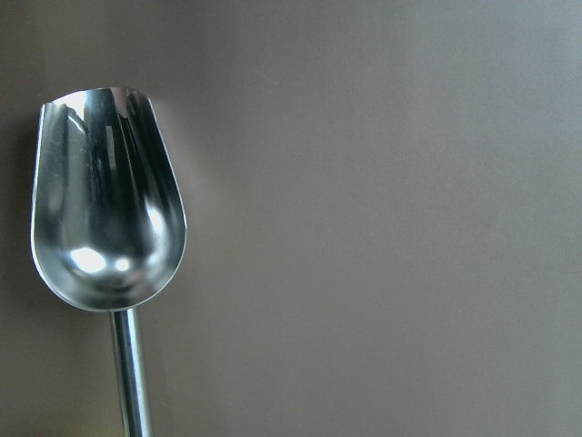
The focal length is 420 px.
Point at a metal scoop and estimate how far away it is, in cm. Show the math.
Position in the image: (108, 199)
Edge pixels: (33, 258), (179, 264)
Span in pixels = √((179 − 33)² + (264 − 258)²) = 146 px
Physical span ≈ 9.0 cm
Distance = focal length × physical span / span in pixels = 420 × 9.0 / 146 = 25.9 cm
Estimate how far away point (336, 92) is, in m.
0.301
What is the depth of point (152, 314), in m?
0.318
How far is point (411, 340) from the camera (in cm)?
33.8
